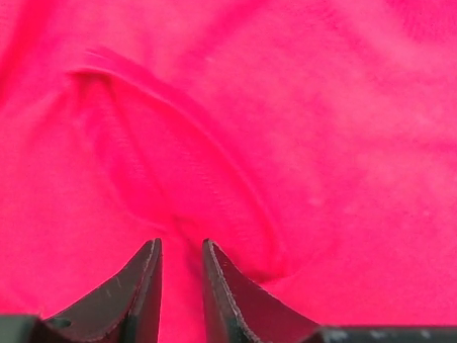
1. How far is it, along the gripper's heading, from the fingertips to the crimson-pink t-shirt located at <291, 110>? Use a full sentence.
Moving straight along its axis, the tool tip reaches the level of the crimson-pink t-shirt located at <291, 110> after 0.069 m.
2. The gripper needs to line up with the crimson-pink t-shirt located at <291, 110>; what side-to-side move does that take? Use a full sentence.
Centering the tool tip on the crimson-pink t-shirt located at <291, 110> calls for a sideways translation of 0.051 m right.
